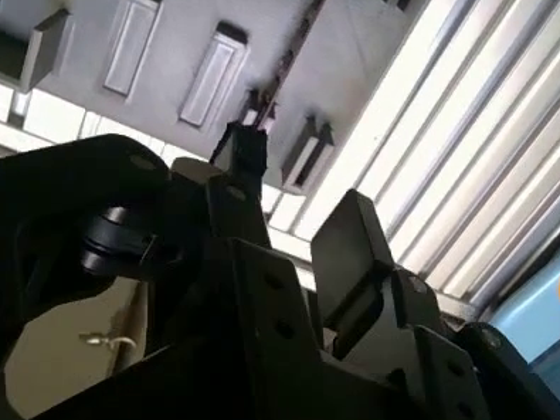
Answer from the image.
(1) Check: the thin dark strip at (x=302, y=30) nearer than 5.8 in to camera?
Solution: nope
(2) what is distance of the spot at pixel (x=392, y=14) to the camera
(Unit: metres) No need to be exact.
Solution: 0.29 m
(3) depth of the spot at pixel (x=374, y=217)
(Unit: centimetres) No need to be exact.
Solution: 14 cm
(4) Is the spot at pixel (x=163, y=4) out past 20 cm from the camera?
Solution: yep
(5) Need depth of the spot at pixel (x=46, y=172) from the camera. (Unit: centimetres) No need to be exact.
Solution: 9 cm
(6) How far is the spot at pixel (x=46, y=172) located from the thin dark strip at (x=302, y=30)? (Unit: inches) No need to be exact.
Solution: 9 in
